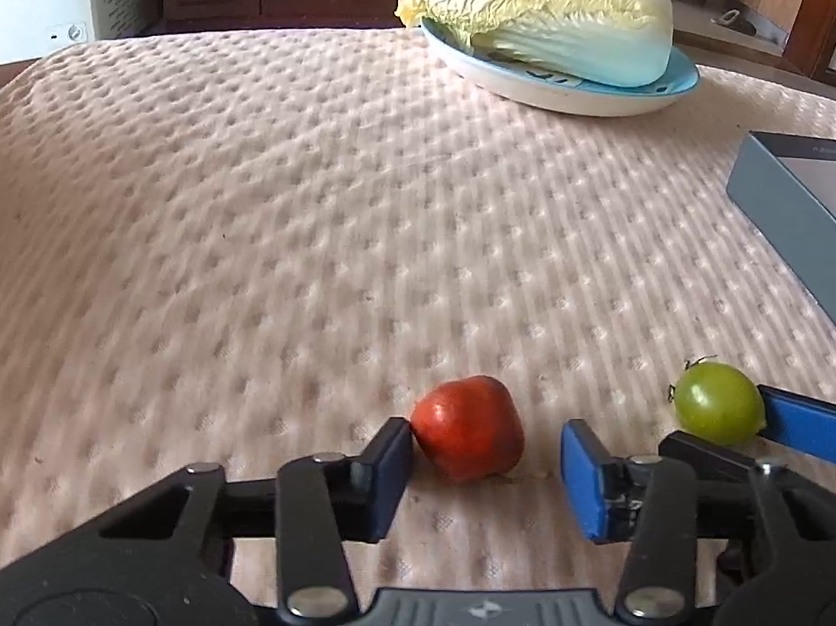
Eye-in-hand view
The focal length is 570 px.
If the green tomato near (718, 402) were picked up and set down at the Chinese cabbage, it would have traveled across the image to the left.
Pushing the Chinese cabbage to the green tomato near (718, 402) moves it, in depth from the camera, closer
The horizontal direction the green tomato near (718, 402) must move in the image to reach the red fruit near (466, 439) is left.
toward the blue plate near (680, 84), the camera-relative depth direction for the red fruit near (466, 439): farther
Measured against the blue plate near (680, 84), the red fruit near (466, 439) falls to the left in the image.
